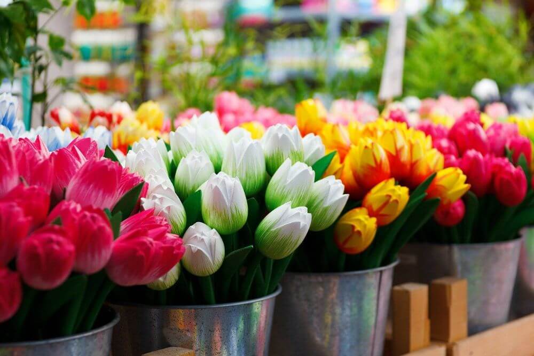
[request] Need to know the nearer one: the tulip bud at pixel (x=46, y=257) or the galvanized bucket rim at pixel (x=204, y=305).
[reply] tulip bud
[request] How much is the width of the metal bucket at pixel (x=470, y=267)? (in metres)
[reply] 0.171
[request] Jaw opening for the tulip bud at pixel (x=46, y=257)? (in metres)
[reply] 0.047
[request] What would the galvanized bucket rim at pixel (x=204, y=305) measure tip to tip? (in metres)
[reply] 0.178
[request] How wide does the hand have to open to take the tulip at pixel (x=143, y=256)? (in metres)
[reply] 0.059
